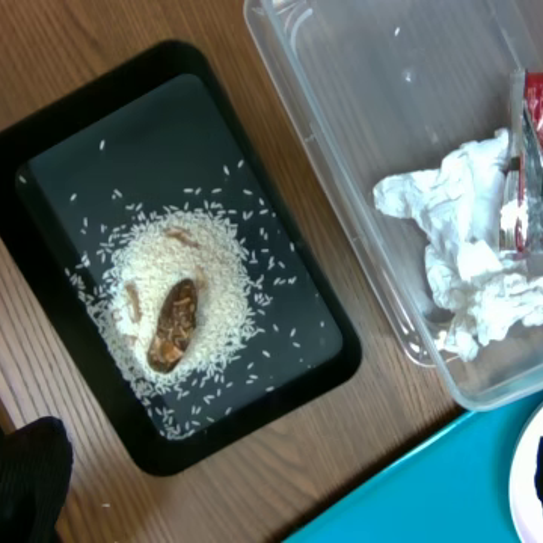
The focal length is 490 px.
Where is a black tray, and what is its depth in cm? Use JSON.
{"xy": [151, 110], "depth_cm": 36.8}
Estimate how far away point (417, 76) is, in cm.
37.6
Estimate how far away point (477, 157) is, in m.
0.33
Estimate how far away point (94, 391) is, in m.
0.36
